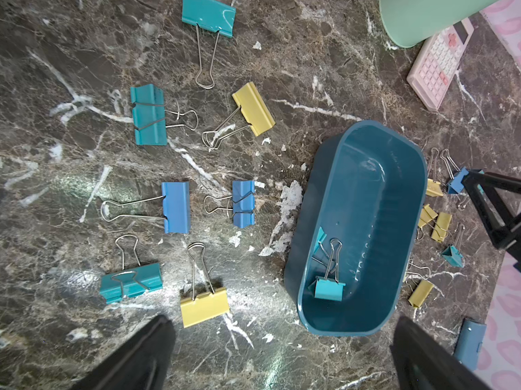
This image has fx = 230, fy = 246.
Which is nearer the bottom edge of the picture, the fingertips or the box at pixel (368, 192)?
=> The fingertips.
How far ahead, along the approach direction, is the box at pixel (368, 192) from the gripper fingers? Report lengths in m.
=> 0.263 m.
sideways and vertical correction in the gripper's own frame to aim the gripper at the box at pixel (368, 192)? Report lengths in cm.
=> Right by 13.8 cm and down by 6.8 cm.
